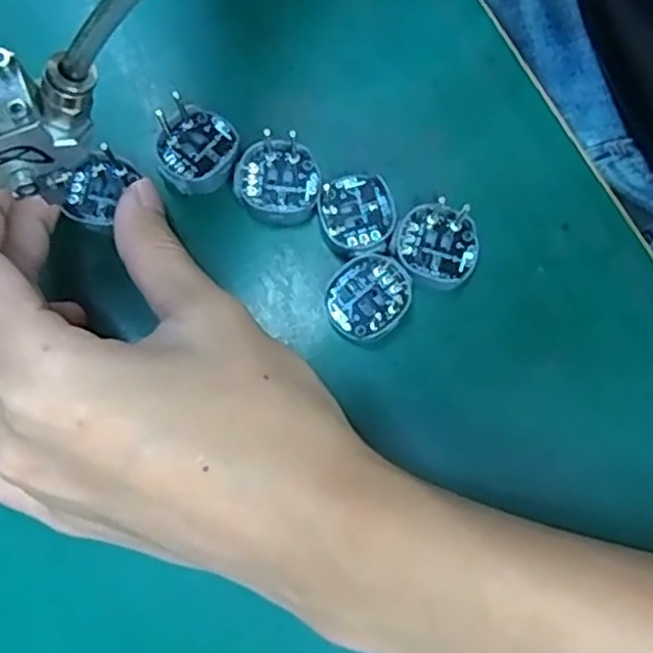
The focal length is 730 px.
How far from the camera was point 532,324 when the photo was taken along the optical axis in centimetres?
24.3

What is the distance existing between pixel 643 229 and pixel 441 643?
358 millimetres

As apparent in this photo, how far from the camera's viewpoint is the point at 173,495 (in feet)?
0.59

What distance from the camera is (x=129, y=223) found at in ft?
0.74

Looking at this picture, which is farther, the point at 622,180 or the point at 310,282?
the point at 622,180

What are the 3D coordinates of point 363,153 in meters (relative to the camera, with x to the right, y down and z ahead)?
(0.013, -0.060, 0.251)

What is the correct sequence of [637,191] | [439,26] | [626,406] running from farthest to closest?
[637,191]
[439,26]
[626,406]

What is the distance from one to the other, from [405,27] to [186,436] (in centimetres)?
17.0

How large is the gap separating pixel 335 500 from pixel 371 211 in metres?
0.10

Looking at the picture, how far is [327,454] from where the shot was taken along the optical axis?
0.19m

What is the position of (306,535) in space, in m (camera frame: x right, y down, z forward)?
(-0.005, 0.053, 0.185)

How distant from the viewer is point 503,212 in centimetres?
24.8

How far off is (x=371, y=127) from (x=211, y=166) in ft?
0.19

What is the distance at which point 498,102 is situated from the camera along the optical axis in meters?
0.25

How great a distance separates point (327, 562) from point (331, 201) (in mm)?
116

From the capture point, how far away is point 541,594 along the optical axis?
0.18 m

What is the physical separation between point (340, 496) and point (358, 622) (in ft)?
0.12

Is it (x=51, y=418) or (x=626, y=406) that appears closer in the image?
(x=51, y=418)

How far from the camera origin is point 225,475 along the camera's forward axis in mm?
181

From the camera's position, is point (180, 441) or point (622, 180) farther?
point (622, 180)

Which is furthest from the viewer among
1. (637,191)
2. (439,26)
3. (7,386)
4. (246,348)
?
(637,191)

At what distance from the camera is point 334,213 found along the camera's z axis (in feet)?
0.80

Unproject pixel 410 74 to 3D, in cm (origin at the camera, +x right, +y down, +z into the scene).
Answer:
(3.0, -9.0, 25.7)
